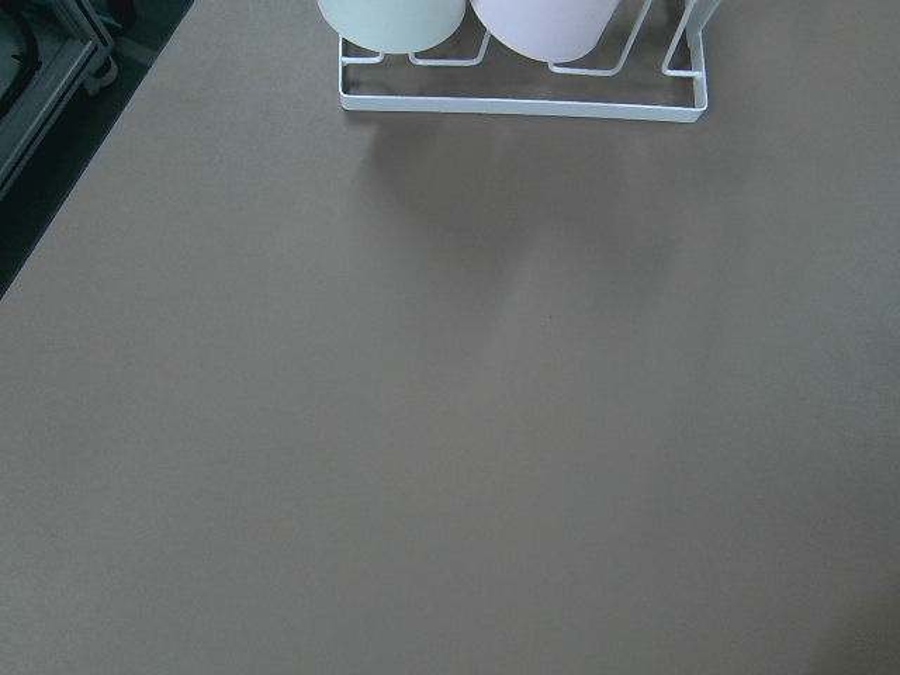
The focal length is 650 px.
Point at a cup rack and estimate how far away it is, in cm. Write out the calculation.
Location: (651, 78)
Edges: (339, 61), (705, 61)
Size in pixels = 705 - 339 = 366 px
Real size ≈ 23.1 cm
Distance from the camera = focal length · real size / size in pixels = 650 · 23.1 / 366 = 41.0 cm
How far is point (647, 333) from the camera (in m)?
0.385
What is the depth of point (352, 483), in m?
0.354
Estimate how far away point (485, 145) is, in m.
0.403
